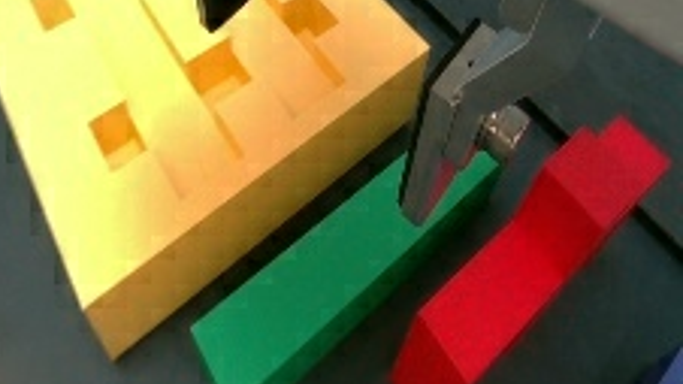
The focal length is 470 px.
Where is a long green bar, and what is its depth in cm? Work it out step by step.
Pixel: (282, 322)
Edge pixels: (306, 232), (376, 307)
Span in pixels = sqrt((376 - 306)**2 + (307 - 232)**2) = 103 px
True span ~ 5.3 cm
Distance from the camera = focal length * true span / span in pixels = 470 * 5.3 / 103 = 24.2 cm
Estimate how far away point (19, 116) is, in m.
0.263
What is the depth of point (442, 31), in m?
0.384
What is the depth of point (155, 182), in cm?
24.6
